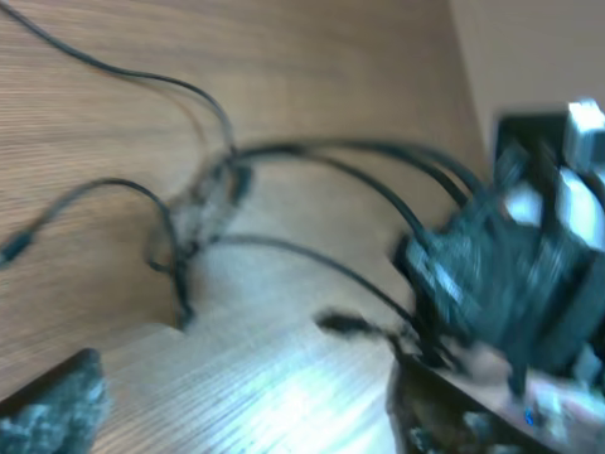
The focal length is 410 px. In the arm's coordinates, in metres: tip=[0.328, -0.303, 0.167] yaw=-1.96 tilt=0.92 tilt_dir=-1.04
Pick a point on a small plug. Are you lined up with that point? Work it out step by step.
Small plug: pixel (19, 241)
Spot straight below the gripper: (52, 340)
Error right in the picture ≈ -0.024 m
Error up in the picture ≈ 0.054 m
Picture right, in the arm's axes = (cos(yaw), sin(yaw)) = (cos(-1.96), sin(-1.96)) = (-0.379, -0.925)
Picture up, in the arm's axes = (-sin(yaw), cos(yaw)) = (0.925, -0.379)
Move = error right * picture right + error up * picture up = -0.024 * (-0.379, -0.925) + 0.054 * (0.925, -0.379) = (0.059, 0.002) m
Goal = tip + move = (0.328, -0.303) + (0.059, 0.002) = (0.387, -0.301) m
Distance to move = sqrt(0.059^2 + 0.002^2) = 0.059 m
Lined up (within 0.02 m)? 0.059 >= 0.02, so no
